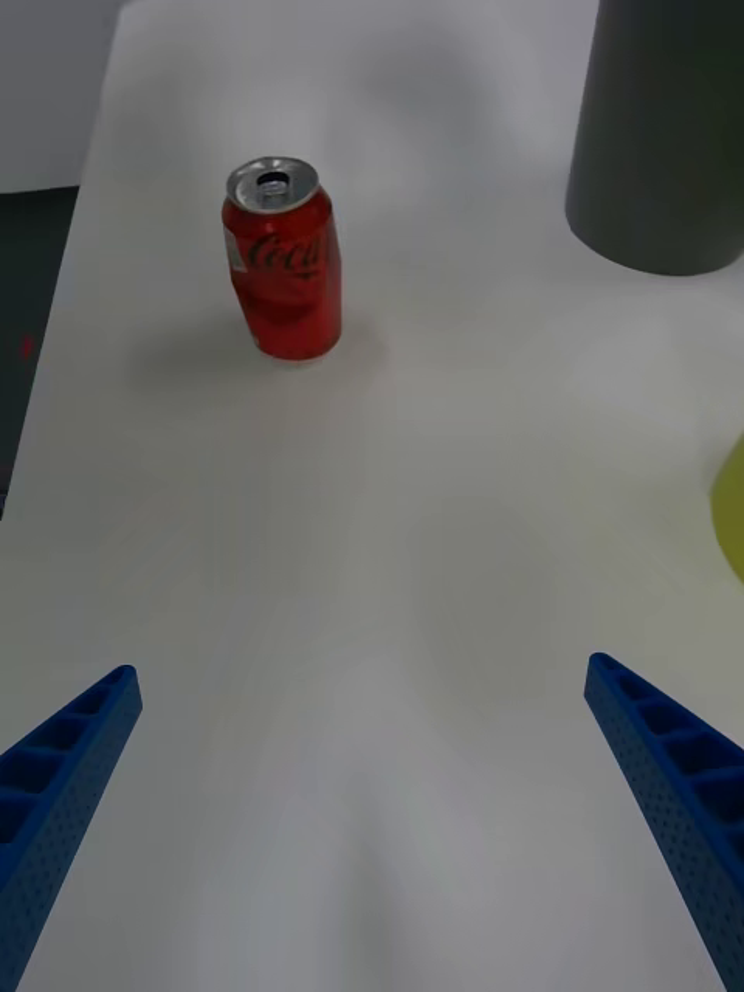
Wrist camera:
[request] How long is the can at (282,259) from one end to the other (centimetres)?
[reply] Approximately 12.7 cm.
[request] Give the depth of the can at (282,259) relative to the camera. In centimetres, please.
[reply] It's roughly 35.7 cm from the lens.
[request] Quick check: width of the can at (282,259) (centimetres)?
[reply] Around 6.9 cm, I'd say.
